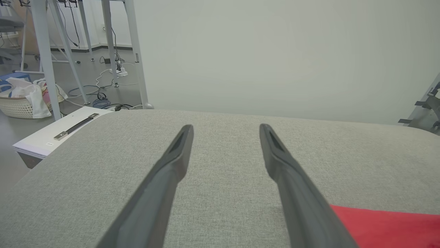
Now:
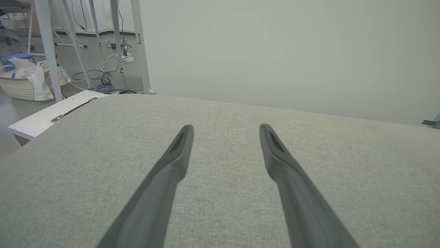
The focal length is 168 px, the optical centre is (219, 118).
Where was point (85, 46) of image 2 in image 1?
[78, 62]
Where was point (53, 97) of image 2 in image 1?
[50, 114]
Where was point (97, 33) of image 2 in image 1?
[90, 49]
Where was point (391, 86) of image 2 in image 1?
[365, 91]
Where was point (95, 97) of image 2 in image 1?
[95, 113]
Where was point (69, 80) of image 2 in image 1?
[66, 96]
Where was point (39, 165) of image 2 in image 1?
[62, 176]
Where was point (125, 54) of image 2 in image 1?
[119, 69]
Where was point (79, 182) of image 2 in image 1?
[100, 187]
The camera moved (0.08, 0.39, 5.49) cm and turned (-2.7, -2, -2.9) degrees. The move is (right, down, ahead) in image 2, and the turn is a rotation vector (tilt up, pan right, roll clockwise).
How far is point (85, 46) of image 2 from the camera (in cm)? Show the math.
Same point in image 1: (78, 62)
Lens distortion: small
Without the rotation = (78, 62) rotated by (2.7, 2, 2.9) degrees = (88, 48)
Disparity in x = 88 - 85 = 3 px, too small to triangulate
Estimated depth ≈ 213.8 cm
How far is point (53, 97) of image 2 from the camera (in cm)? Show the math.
Same point in image 1: (50, 114)
Lens distortion: too large to triangulate
Estimated depth ≈ 98.3 cm
